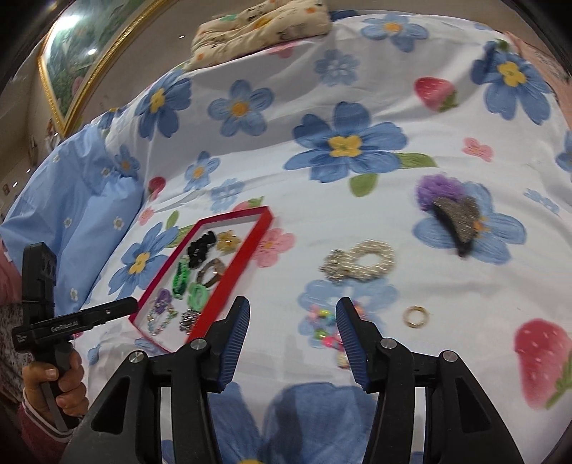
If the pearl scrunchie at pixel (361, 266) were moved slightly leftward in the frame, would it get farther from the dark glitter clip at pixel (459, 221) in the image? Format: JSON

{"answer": "yes"}

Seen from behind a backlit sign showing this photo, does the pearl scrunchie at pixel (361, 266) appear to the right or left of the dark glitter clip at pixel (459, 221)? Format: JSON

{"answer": "right"}

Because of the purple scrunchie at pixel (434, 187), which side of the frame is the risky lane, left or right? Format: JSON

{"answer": "right"}

